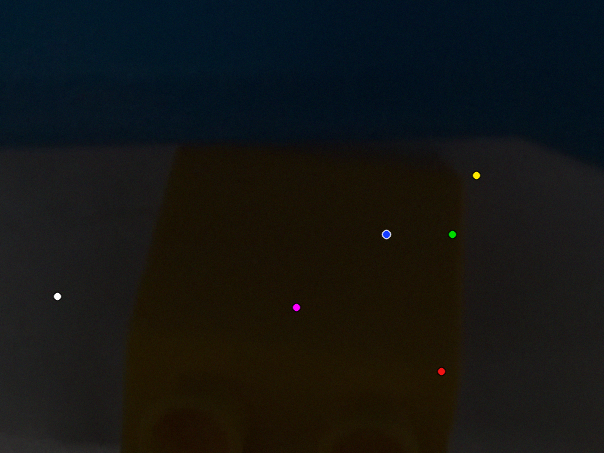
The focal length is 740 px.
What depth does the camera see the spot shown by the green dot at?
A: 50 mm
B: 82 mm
B: 82 mm
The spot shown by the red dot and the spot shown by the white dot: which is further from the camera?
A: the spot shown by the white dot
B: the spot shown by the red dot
A: the spot shown by the white dot
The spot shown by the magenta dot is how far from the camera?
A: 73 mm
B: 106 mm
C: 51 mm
A: 73 mm
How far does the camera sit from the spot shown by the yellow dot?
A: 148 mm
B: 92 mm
B: 92 mm
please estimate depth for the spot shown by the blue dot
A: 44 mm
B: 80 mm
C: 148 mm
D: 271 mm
B: 80 mm
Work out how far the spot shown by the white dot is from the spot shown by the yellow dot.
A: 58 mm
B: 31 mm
A: 58 mm
